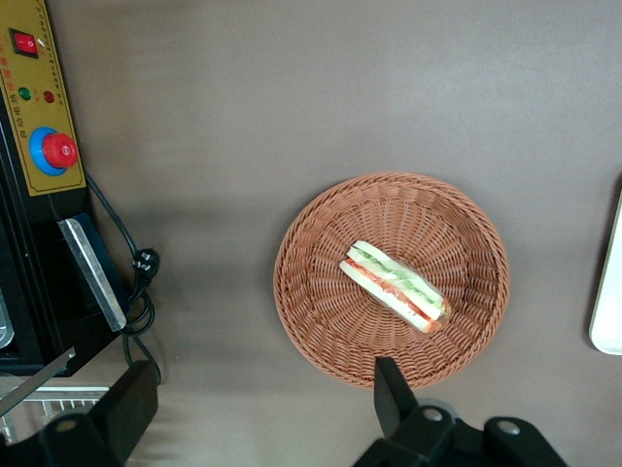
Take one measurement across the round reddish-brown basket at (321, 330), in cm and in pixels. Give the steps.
True span ~ 29.1 cm
Edges: (273, 281), (508, 281)
Apparent span = 508 - 273 = 235 px
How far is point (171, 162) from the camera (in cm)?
51.6
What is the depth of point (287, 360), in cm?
57.8
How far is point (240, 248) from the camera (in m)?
0.538
